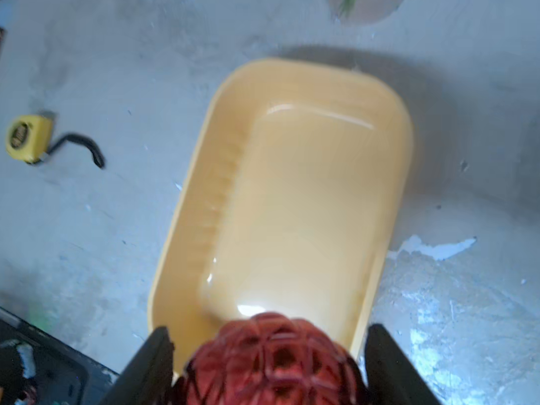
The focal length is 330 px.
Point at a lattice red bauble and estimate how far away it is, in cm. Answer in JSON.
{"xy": [273, 380], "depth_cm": 7.3}
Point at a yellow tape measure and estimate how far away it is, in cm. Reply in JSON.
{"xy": [26, 131], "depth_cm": 44.6}
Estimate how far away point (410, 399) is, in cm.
6.8
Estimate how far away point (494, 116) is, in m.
0.263
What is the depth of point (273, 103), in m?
0.335
